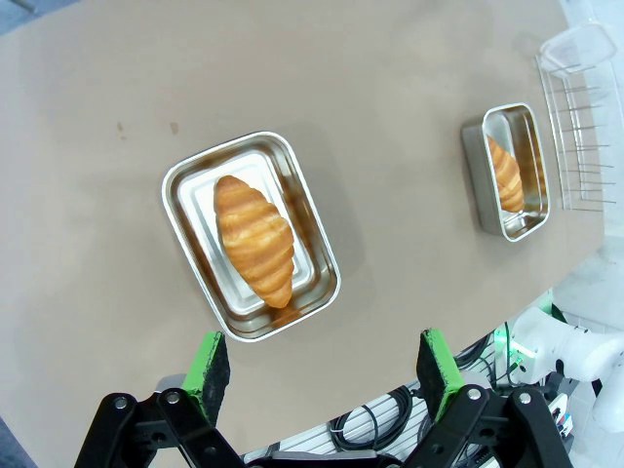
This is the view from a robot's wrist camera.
est. distance the point at <399, 424> to the point at <324, 384> (cm):
34.4
true distance the point at <276, 76> to the point at <221, 49> (cm):
6.8
the point at <276, 76> observed depth (cm):
35.6
farther one between the point at <399, 424> and the point at <324, 384>:
point at <399, 424>
